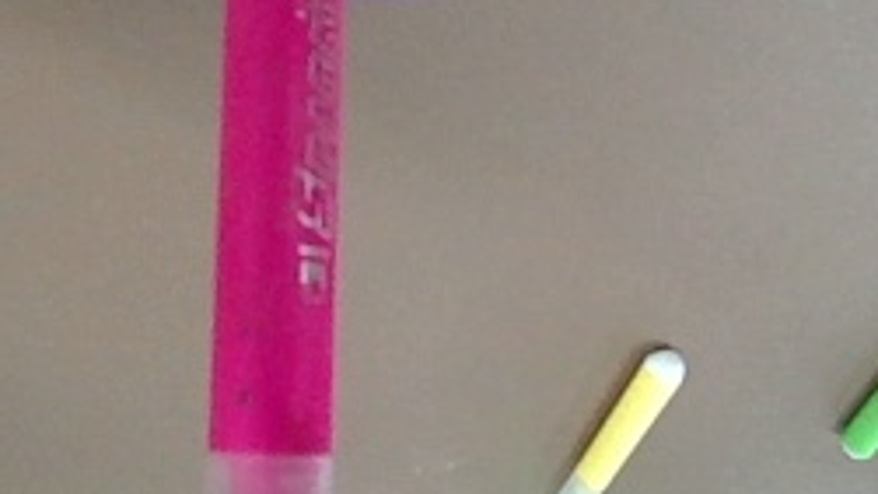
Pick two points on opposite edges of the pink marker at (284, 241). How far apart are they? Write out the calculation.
True size ≈ 1.4 cm
Opposite edges: (219, 239), (338, 243)
Size in the image = √((338 − 219)² + (243 − 239)²) = 119 px
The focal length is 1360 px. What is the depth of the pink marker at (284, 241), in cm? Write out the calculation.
Distance = focal length × true size ÷ size in the image = 1360 × 1.4 ÷ 119 = 16.0 cm
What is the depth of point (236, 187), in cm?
16.2
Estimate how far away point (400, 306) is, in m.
0.47
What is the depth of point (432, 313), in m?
0.48
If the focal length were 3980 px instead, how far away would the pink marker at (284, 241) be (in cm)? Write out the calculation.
Distance = focal length × true size ÷ size in the image = 3980 × 1.4 ÷ 119 = 46.8 cm
